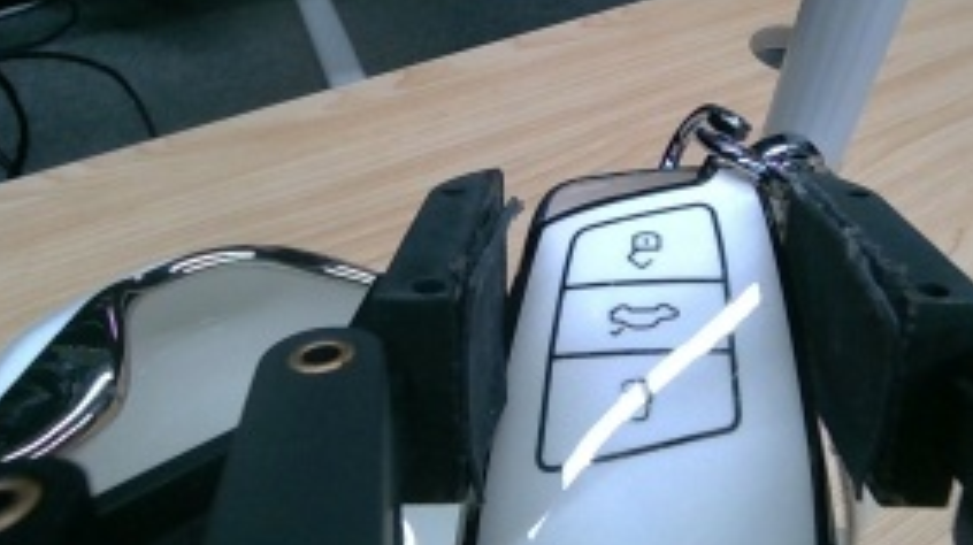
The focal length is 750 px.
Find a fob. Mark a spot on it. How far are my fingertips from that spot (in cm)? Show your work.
Where the fingertips would meet: pixel (637, 239), depth: about 11.4 cm
Fob: pixel (657, 491), depth: about 7.9 cm
Forward = object depth - fingertip depth = 7.9 - 11.4 = -3.5 cm
Right of the fingertips: about -0.1 cm
Down from the fingertips: about 2.4 cm
Total distance = sqrt(forward^2 + right^2 + down^2) = sqrt((-3.5)^2 + (-0.1)^2 + 2.4^2) = 4.2 cm
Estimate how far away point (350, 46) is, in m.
1.528
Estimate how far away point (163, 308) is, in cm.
17.9
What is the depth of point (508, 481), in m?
0.082
